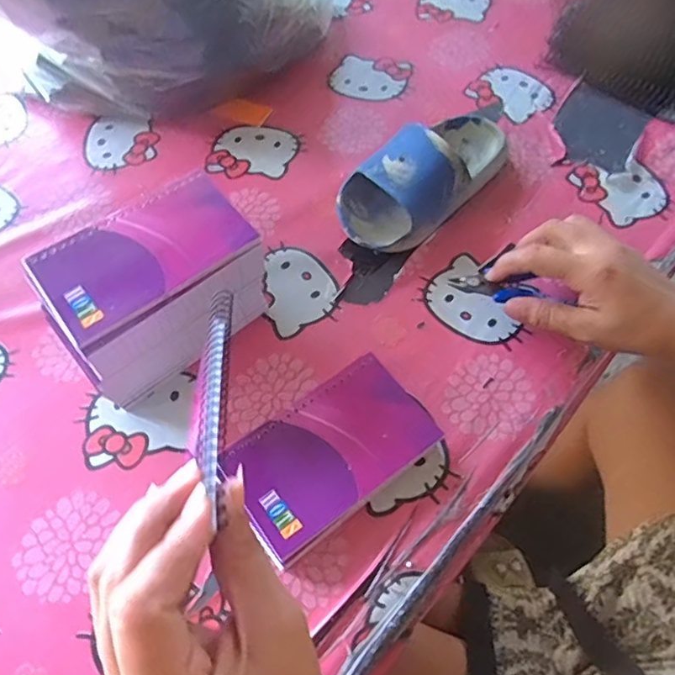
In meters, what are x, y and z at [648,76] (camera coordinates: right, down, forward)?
(0.305, -0.256, 0.567)

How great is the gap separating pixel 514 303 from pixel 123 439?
293mm

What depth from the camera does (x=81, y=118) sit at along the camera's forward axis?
1.843ft

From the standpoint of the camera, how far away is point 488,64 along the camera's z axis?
0.602 metres

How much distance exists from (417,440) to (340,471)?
0.180 ft

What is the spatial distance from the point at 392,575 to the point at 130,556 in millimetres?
200

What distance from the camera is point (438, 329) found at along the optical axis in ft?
1.432

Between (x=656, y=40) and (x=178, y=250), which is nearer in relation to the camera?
(x=178, y=250)

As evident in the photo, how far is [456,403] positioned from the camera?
40.2 centimetres

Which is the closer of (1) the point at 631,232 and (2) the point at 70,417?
(2) the point at 70,417

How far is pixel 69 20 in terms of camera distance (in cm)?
47.0

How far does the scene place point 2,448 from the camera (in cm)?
39.1

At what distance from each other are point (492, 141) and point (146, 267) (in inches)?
12.89

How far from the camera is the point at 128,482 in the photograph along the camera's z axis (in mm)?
377

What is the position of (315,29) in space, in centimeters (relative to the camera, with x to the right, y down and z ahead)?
(-2.3, -32.4, 60.3)

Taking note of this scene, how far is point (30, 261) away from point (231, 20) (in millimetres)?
287

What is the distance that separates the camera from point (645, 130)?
0.538m

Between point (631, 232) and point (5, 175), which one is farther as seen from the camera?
point (5, 175)

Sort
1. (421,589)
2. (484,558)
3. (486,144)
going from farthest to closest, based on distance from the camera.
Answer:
(484,558)
(486,144)
(421,589)

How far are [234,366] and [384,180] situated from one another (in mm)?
192

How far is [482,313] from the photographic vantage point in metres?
0.440

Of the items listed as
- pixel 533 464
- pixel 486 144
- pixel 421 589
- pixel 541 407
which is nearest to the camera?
pixel 421 589

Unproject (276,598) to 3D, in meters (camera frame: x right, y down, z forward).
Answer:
(-0.022, 0.095, 0.204)
